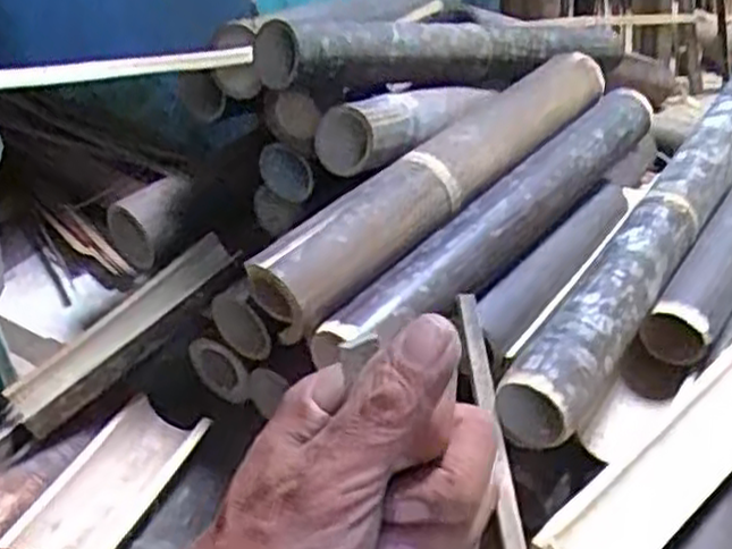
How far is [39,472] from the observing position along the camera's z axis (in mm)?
720

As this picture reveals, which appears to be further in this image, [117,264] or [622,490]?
[117,264]

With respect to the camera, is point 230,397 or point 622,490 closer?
point 622,490

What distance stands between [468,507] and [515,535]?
0.33 metres

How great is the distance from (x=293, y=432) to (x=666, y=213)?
1.943 ft

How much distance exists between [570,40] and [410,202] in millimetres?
407

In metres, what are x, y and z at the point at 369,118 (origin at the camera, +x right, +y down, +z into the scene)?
(0.003, -0.132, 0.714)

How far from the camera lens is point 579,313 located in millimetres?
661

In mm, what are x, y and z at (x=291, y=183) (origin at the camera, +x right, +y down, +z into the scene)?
(-75, -92, 851)

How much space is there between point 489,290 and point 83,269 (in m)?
0.47

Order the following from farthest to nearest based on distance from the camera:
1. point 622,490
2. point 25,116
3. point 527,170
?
point 25,116
point 527,170
point 622,490

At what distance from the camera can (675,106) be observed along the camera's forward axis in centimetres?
137.3

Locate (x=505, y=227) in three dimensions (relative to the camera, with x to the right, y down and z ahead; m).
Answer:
(0.119, -0.040, 0.719)

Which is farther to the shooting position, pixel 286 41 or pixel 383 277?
pixel 286 41

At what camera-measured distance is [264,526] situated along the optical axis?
0.26 metres

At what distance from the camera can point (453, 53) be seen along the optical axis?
0.86 meters

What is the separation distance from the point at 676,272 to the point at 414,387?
22.39 inches

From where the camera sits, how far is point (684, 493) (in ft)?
2.20

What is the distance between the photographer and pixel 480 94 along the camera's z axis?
2.819 ft

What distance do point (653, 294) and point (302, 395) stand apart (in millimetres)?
497

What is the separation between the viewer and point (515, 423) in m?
0.64

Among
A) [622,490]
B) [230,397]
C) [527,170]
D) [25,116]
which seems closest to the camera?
[622,490]

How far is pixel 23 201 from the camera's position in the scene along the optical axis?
1003mm
